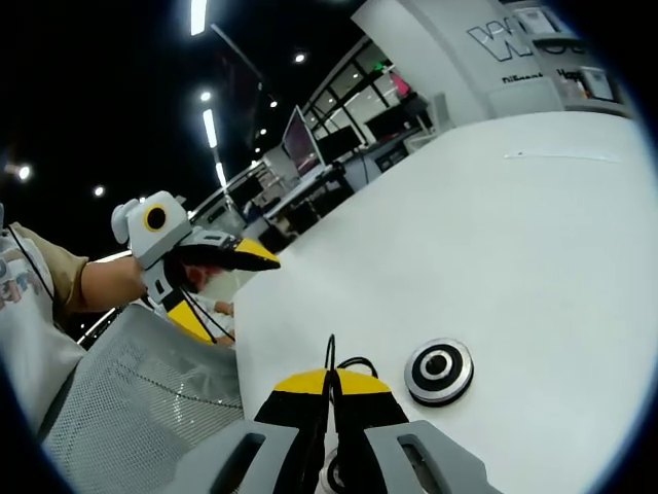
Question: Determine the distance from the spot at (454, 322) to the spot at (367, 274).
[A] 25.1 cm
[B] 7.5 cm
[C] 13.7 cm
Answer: C

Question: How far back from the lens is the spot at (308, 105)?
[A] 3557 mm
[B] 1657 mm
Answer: A

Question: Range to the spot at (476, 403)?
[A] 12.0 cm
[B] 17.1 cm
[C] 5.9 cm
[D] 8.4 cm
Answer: D

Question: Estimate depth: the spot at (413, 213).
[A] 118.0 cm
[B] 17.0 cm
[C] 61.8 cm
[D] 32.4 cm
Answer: D

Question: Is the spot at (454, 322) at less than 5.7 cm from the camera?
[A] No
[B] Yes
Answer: A

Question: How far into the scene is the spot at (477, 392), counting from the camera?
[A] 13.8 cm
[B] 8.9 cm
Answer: B

